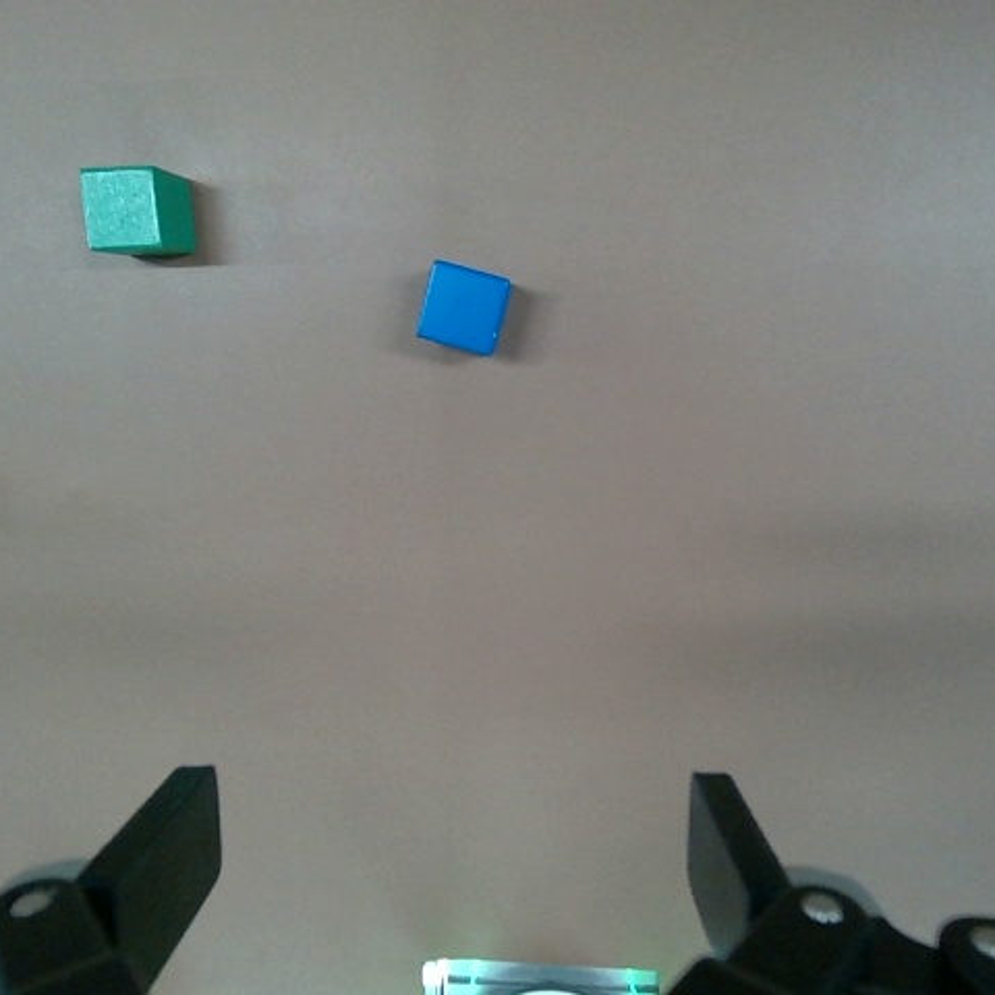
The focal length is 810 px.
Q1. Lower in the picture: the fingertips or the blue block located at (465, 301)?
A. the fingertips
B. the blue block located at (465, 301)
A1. A. the fingertips

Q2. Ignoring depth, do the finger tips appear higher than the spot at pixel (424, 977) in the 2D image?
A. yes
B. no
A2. A. yes

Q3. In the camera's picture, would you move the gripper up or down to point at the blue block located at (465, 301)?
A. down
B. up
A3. B. up

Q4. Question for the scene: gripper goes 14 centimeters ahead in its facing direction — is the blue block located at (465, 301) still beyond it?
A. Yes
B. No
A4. A. Yes

